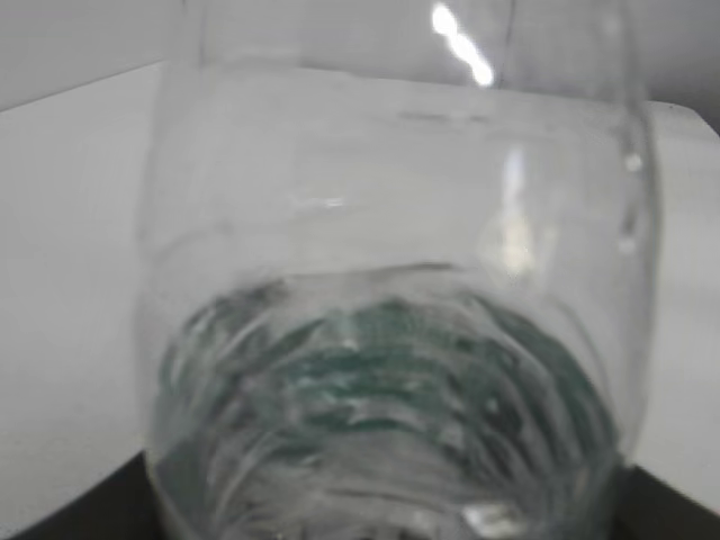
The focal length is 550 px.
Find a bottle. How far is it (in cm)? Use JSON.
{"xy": [398, 214], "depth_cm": 35.8}
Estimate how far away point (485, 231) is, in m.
0.348
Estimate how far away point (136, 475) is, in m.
0.081
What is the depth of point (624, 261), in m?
0.327
